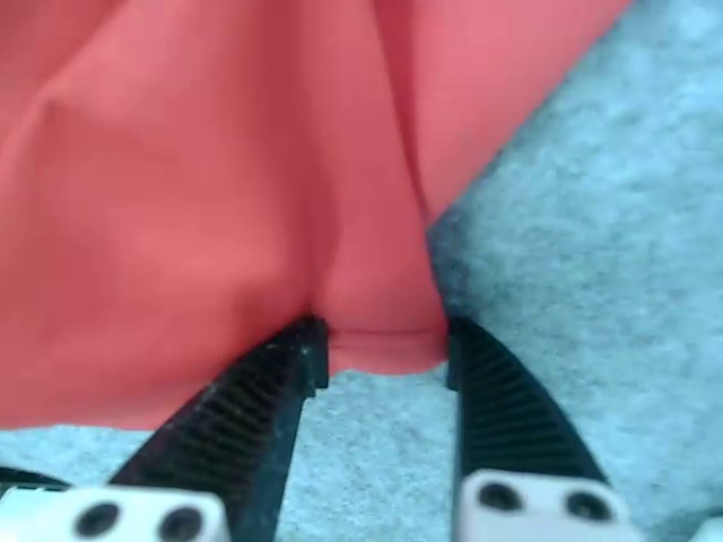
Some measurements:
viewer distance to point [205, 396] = 100 millimetres.
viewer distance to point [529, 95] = 85 millimetres.
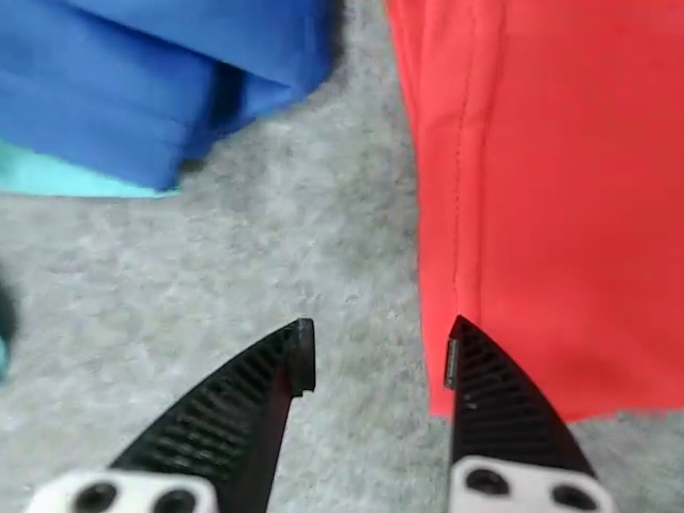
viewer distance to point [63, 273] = 149 millimetres.
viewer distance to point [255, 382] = 102 millimetres.
